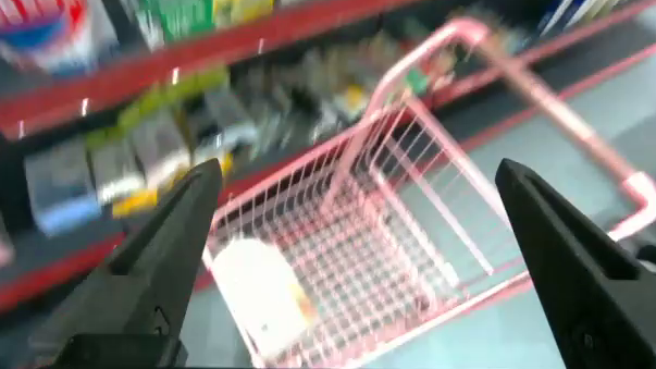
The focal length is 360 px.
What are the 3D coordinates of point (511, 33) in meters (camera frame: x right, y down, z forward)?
(0.588, -0.484, 1.121)

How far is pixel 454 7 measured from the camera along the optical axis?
1.109 metres

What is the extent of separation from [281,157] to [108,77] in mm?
461

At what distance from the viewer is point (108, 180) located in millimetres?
781

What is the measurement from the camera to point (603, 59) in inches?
50.56

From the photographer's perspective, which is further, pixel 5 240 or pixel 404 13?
pixel 404 13

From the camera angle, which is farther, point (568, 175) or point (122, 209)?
point (568, 175)

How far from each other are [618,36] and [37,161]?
1893mm

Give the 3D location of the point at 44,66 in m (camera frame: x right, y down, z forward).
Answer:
(-0.351, -0.145, 0.433)

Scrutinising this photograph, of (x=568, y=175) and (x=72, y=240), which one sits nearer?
(x=72, y=240)

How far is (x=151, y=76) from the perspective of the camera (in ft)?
1.597

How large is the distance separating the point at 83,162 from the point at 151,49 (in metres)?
0.474

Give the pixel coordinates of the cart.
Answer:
[548,102]

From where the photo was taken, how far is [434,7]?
1076 millimetres

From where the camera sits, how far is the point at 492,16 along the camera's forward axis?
3.752 feet

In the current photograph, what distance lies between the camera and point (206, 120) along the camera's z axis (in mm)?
808

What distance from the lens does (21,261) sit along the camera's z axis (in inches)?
29.49

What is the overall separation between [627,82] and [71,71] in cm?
229.4
